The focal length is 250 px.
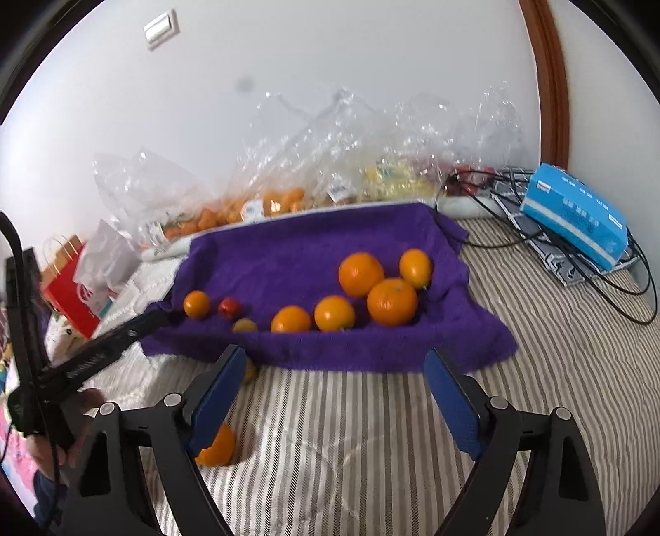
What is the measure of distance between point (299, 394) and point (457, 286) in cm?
15.5

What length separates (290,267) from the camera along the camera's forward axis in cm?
31.4

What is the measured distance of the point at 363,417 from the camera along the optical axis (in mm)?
164

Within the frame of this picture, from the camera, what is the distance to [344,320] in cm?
20.4

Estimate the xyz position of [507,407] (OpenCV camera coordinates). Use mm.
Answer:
(58, 42, 63)

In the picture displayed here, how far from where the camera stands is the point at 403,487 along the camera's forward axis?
0.117 m

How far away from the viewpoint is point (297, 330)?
0.205 m

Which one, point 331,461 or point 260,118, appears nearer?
point 331,461

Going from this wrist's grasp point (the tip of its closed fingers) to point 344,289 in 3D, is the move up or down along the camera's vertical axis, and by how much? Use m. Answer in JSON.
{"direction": "up", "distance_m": 0.028}

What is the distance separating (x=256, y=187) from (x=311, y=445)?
16.79 inches

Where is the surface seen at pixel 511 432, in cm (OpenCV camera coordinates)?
(5.3, 4.5, 5.2)

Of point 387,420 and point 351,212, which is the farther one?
point 351,212

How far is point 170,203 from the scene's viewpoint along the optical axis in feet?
1.381

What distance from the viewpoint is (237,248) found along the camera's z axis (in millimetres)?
364

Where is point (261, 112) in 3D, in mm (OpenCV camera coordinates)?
(-122, -280, 343)

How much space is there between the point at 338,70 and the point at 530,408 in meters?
0.542

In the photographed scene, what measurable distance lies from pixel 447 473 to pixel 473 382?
3.83 inches

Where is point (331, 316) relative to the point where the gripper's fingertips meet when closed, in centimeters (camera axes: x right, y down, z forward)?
(-0.4, -0.7, 7.6)

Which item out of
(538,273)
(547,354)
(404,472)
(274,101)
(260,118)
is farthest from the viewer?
(260,118)

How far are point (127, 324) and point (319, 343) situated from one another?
0.160 m

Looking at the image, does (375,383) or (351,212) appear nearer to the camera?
(375,383)

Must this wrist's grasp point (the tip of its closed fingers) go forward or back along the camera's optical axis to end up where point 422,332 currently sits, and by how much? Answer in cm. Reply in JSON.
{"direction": "forward", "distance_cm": 3.7}

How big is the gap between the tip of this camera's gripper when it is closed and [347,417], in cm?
7.4

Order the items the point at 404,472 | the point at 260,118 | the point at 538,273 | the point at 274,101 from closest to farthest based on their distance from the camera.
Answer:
the point at 404,472
the point at 538,273
the point at 274,101
the point at 260,118

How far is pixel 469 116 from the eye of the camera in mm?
316

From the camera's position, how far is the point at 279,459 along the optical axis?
147 mm

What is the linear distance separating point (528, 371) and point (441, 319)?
91 millimetres
